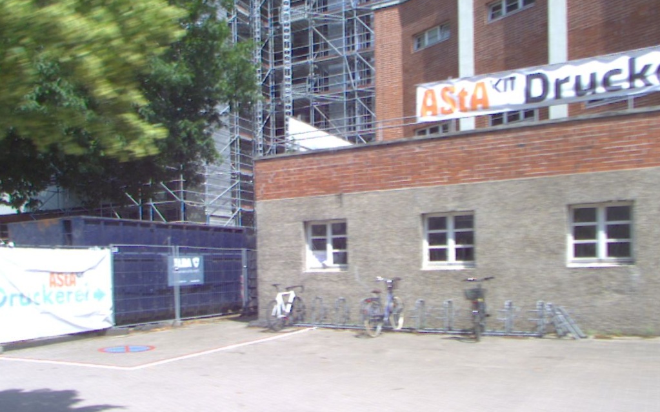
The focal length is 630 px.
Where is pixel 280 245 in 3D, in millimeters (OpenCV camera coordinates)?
(-1233, 950, 15616)

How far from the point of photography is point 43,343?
12.5m

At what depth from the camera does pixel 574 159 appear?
12.9m

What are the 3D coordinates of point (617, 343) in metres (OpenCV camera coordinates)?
(4.99, 2.33, 11.21)

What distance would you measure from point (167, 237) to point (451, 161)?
25.2ft

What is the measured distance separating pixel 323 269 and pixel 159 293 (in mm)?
4497

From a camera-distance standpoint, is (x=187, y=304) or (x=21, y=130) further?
(x=187, y=304)

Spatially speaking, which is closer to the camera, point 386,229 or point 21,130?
point 21,130

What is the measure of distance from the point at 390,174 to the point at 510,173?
101 inches

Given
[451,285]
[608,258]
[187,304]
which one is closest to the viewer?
[608,258]

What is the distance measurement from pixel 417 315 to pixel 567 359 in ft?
13.2

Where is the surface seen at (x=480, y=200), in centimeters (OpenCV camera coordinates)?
(312, -9, 1360)

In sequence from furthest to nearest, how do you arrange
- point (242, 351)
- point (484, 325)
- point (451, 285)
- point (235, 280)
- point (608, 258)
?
point (235, 280)
point (451, 285)
point (608, 258)
point (484, 325)
point (242, 351)

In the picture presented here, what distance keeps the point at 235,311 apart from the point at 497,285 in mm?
9690

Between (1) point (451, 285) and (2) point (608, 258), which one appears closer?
(2) point (608, 258)

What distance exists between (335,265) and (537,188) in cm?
481

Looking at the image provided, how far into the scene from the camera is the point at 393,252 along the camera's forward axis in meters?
14.3

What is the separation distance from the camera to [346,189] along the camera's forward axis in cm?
1494

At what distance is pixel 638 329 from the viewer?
12.1m

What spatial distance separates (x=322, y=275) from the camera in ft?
49.4

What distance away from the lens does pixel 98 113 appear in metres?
4.39

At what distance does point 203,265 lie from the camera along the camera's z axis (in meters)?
18.1

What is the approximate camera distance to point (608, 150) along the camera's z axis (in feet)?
41.5
